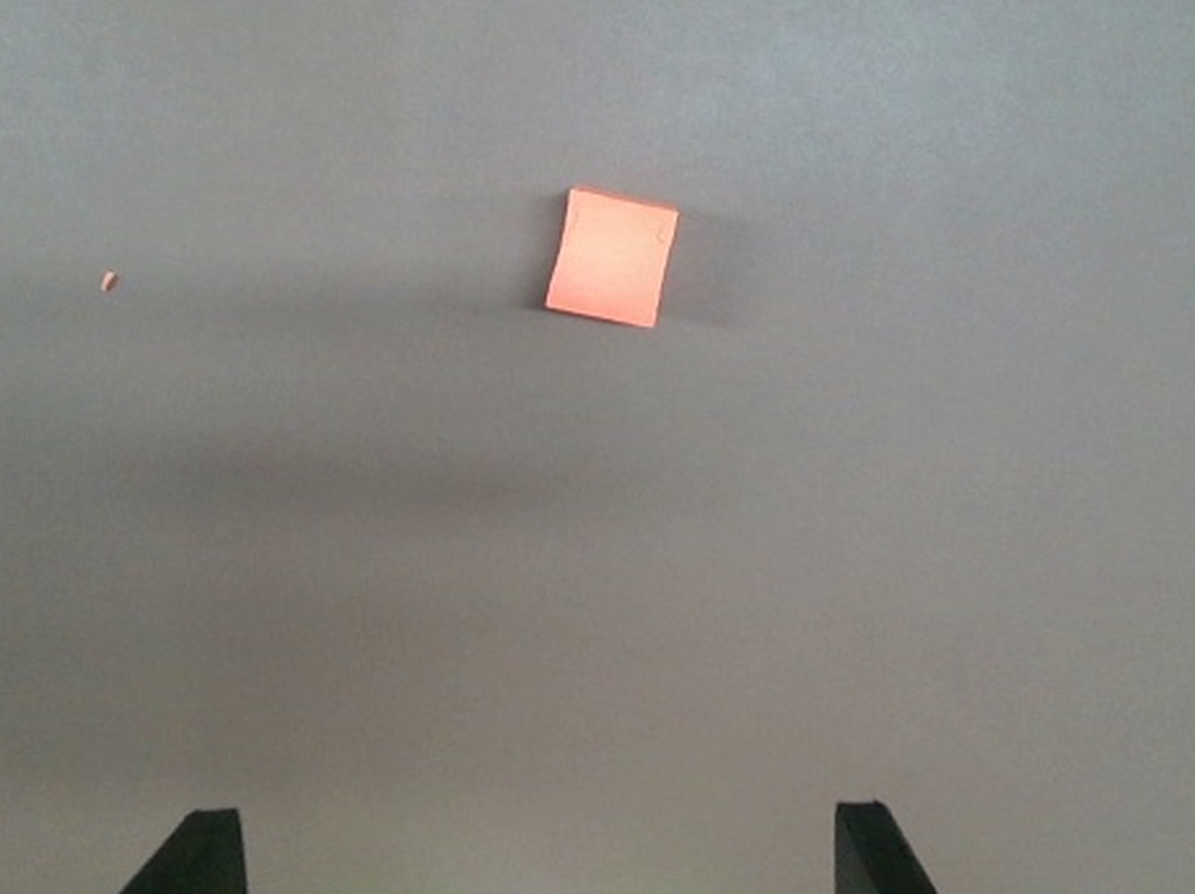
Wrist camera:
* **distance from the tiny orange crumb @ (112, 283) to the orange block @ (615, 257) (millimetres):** 308
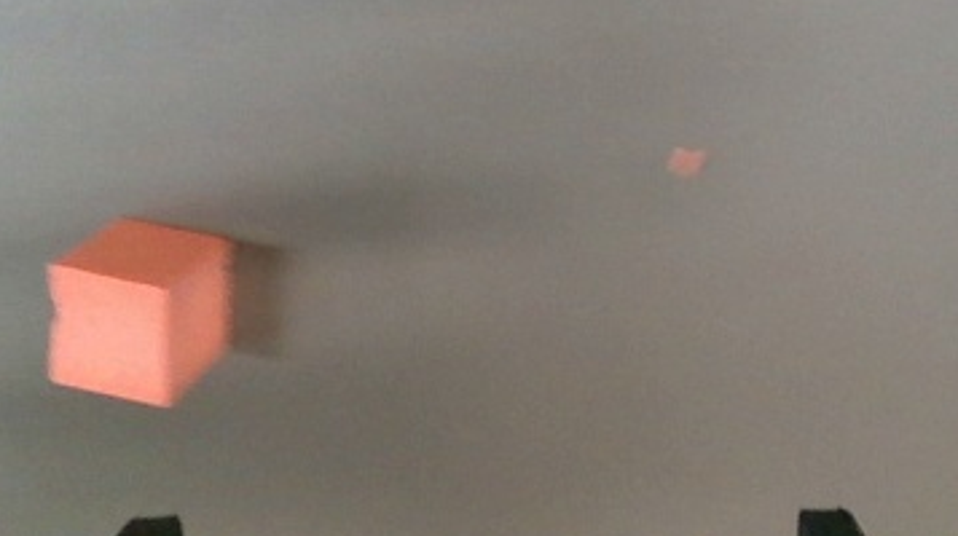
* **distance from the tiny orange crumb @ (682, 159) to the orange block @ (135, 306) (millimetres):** 255
